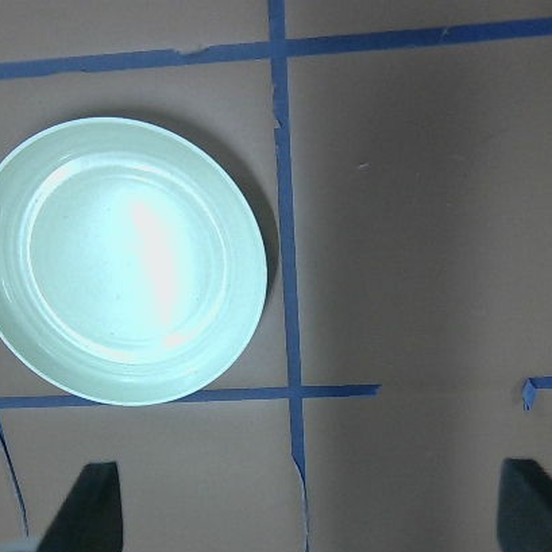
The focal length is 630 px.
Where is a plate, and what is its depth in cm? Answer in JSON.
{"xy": [119, 263], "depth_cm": 43.2}
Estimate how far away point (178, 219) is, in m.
0.417
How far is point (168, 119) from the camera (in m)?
0.402
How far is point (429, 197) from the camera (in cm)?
41.1
